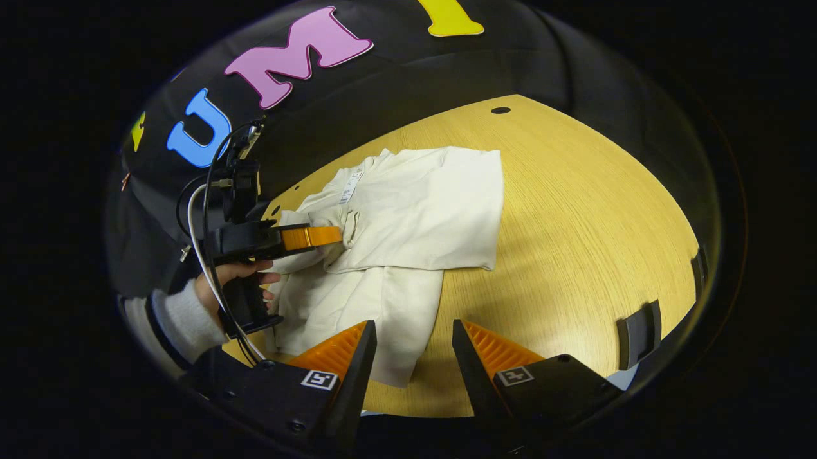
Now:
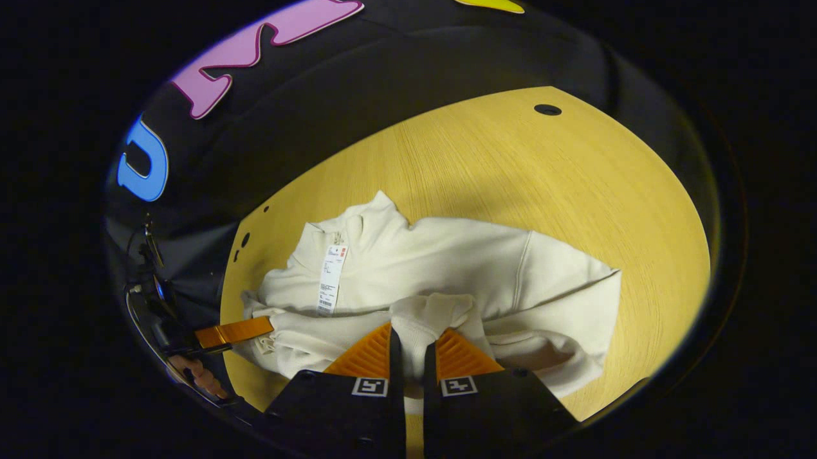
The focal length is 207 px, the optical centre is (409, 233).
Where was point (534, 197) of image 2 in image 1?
[464, 140]
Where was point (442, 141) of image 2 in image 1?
[425, 125]
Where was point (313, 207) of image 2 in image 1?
[345, 163]
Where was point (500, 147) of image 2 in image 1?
[455, 124]
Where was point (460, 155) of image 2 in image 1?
[432, 130]
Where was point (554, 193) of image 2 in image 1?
[476, 137]
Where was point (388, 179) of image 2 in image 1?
[392, 144]
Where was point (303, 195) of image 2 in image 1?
[338, 160]
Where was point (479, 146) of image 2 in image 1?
[444, 125]
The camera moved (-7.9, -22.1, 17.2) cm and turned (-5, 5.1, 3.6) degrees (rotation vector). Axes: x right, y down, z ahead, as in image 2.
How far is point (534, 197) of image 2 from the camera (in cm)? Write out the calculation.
In image 1: (464, 140)
Lens distortion: too large to triangulate
Depth ≈ 20.9 cm
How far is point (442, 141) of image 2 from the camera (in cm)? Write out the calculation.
In image 1: (425, 125)
Lens distortion: too large to triangulate
Depth ≈ 31.7 cm
